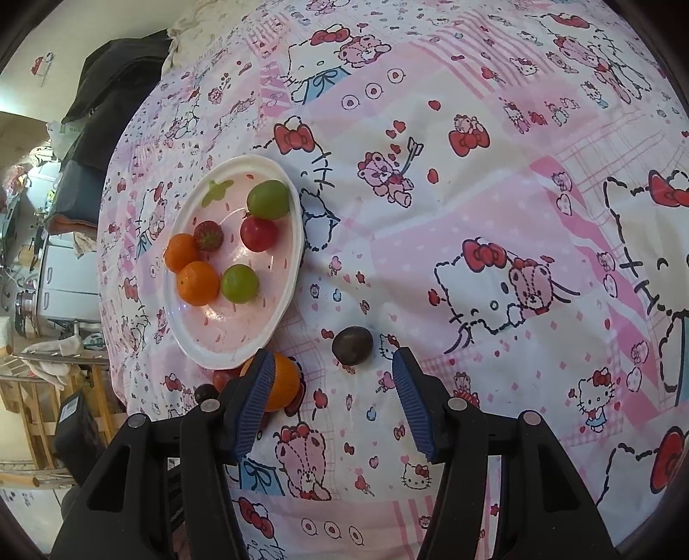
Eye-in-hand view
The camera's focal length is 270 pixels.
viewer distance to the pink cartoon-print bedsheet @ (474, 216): 131 millimeters.
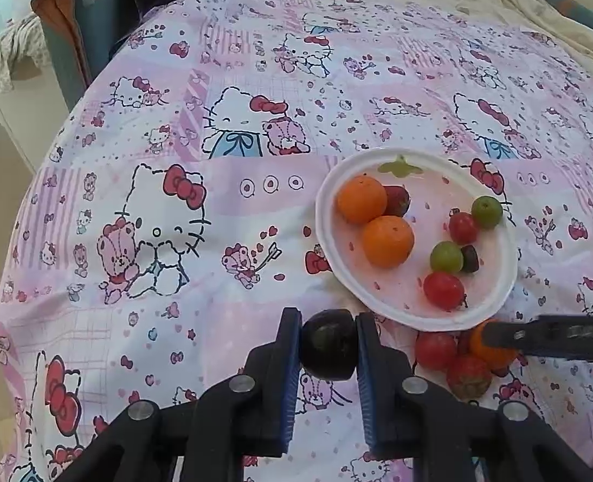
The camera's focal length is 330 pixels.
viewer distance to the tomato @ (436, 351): 221 millimeters.
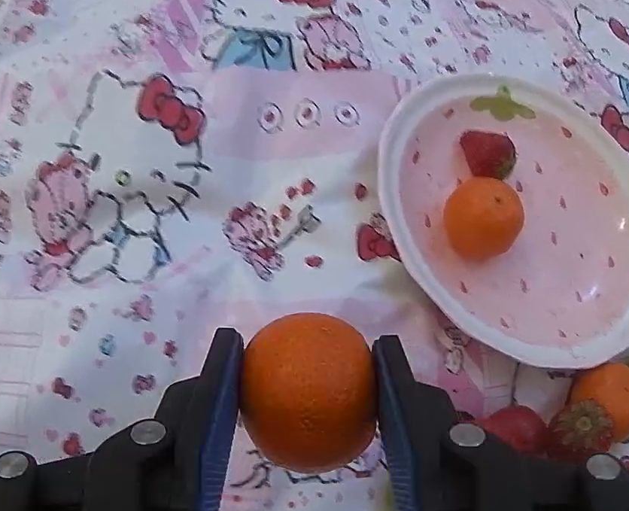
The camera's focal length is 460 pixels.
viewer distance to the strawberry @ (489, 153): 257 millimeters.
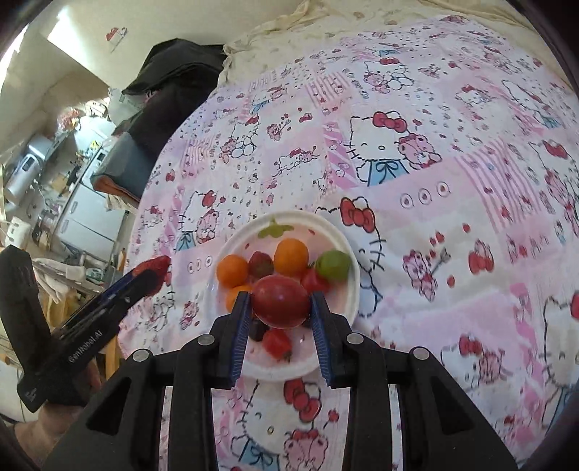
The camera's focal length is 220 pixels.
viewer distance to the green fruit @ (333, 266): 202 millimeters.
